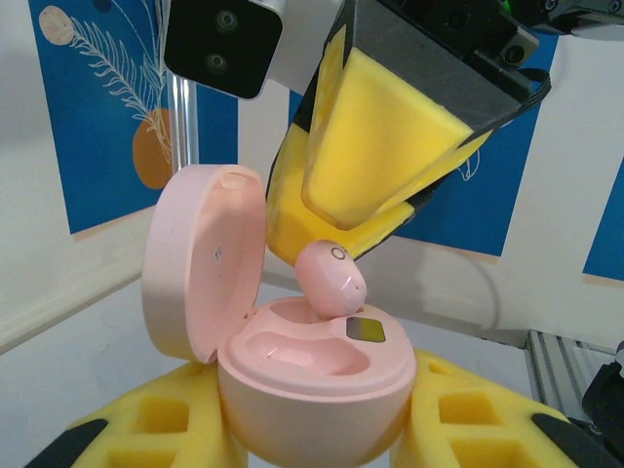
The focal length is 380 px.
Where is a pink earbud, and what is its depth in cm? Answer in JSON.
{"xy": [331, 280], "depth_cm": 8.9}
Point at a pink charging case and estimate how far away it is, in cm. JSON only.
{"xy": [314, 375], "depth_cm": 6.3}
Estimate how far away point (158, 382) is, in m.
0.072
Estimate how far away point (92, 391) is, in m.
0.484
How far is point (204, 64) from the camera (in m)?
0.154
